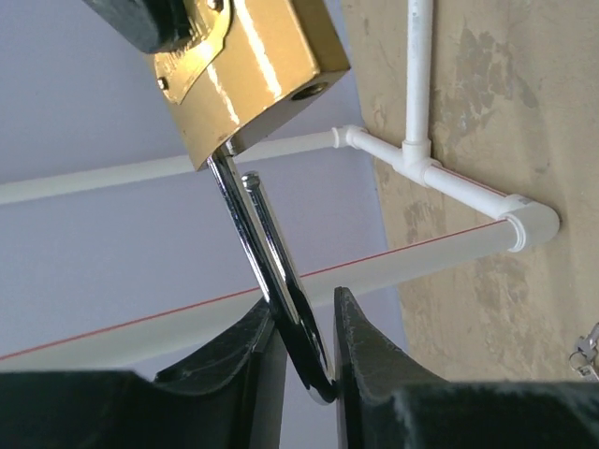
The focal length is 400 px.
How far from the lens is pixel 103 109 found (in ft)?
1.883

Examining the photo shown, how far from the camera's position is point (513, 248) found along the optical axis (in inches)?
12.29

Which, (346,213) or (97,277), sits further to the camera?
(346,213)

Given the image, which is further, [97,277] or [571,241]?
[97,277]

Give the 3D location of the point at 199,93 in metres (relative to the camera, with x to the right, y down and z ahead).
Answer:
(-0.021, -0.028, 0.087)

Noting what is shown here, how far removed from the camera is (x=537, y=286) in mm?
361

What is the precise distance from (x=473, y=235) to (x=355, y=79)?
439 millimetres

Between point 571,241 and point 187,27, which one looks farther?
point 571,241

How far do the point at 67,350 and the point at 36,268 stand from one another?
40.8 centimetres

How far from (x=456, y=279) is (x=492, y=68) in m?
0.252

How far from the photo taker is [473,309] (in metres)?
0.469

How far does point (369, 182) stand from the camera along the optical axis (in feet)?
2.239

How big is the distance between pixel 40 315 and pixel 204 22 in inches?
24.45

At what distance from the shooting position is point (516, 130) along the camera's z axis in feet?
1.130

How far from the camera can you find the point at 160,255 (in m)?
0.607

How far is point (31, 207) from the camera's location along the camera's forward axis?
22.04 inches

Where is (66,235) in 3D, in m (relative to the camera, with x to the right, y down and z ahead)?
(-0.316, 0.015, 0.574)
